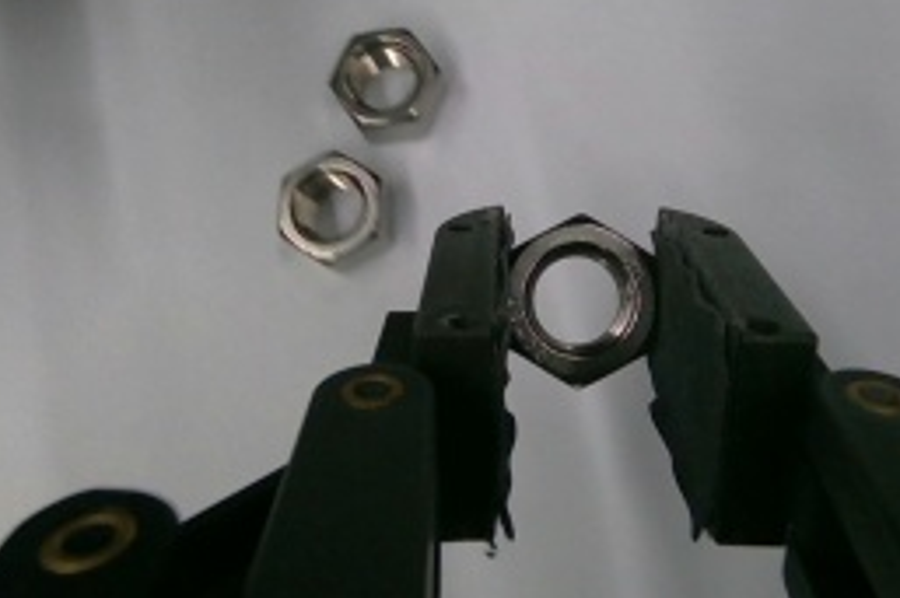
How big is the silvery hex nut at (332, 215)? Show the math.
Actual span: about 2.3 cm
Opposite edges: (332, 152), (332, 264)
Apparent span = 264 - 152 = 112 px
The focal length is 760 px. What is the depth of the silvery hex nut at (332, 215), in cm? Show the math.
Depth = focal length * actual span / apparent span = 760 * 2.3 / 112 = 15.6 cm
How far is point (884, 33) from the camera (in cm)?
16.6
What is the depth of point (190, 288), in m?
0.17
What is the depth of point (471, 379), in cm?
7.4
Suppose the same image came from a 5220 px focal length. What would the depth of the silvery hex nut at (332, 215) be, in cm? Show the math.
Depth = focal length * actual span / apparent span = 5220 * 2.3 / 112 = 107.2 cm
